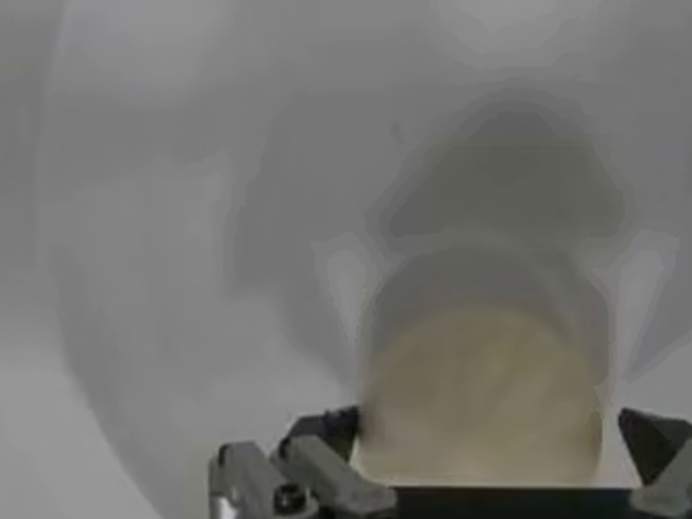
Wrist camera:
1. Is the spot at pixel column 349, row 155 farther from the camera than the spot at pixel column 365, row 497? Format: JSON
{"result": true}
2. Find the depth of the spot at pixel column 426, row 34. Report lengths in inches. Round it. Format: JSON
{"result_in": 9}
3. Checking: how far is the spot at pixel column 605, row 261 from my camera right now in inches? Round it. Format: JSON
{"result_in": 9}
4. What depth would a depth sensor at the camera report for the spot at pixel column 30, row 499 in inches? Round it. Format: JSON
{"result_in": 10}
